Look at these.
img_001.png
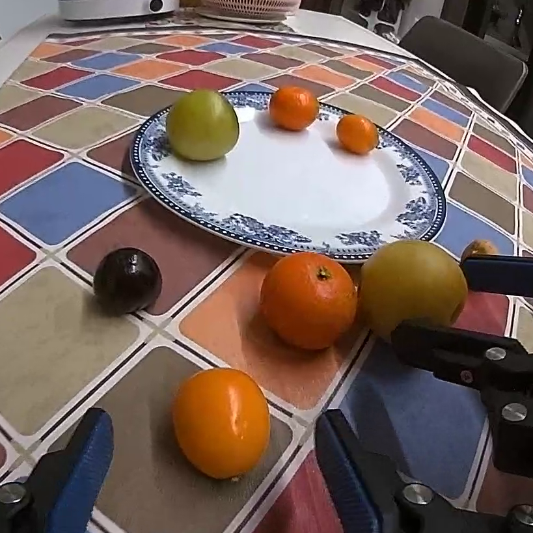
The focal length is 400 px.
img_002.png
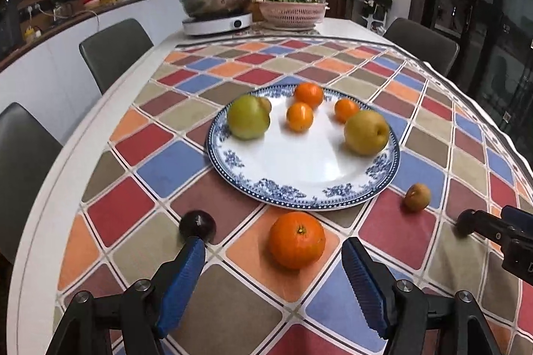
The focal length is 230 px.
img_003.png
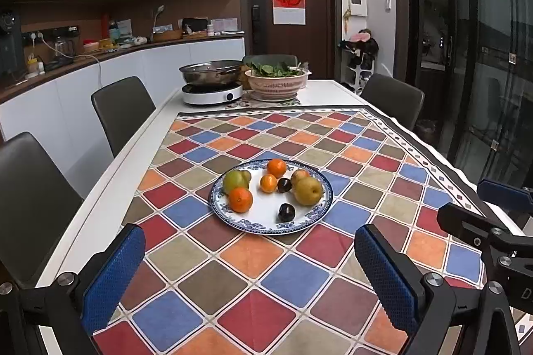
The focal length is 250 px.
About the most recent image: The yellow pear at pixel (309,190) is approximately 4.9 centimetres in width.
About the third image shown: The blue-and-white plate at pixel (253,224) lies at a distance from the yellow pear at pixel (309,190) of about 10.7 centimetres.
